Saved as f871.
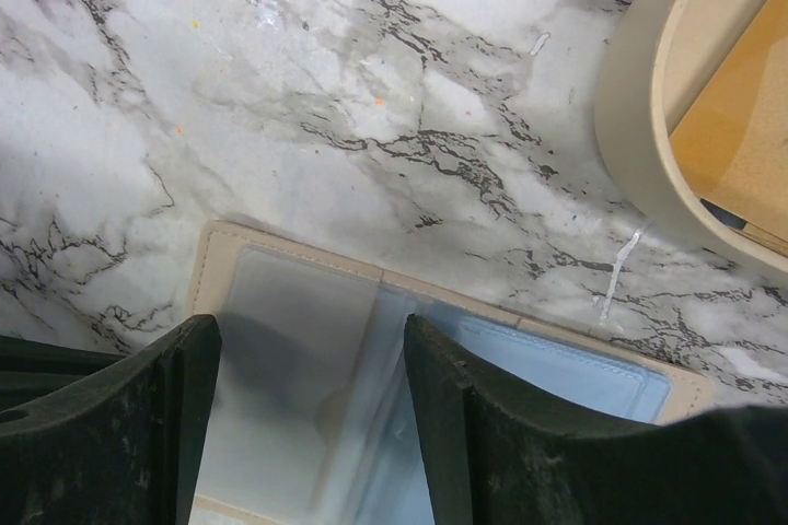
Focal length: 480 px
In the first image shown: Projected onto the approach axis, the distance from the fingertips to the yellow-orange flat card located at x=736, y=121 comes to 19 mm.
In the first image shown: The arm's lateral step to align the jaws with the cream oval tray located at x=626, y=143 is 71 mm to the right.
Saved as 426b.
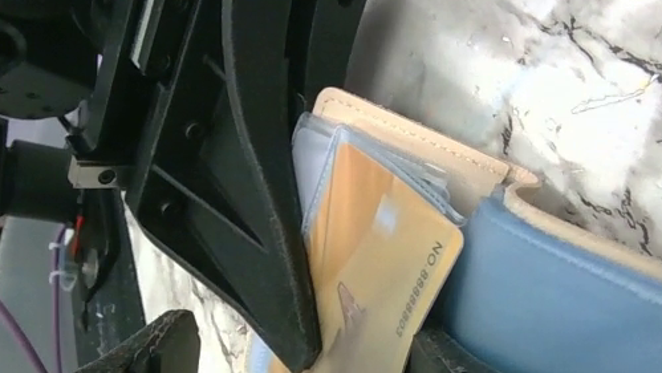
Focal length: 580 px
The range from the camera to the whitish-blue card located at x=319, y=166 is 170 mm.
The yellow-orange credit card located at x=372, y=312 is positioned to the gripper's right.
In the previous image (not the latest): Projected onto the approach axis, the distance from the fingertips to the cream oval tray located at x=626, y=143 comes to 6 mm.
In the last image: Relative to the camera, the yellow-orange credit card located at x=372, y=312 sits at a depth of 155 mm.
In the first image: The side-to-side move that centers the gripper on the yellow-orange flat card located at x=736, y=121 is 105 mm to the right.
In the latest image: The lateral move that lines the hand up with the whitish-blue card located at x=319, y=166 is 7 mm to the right.
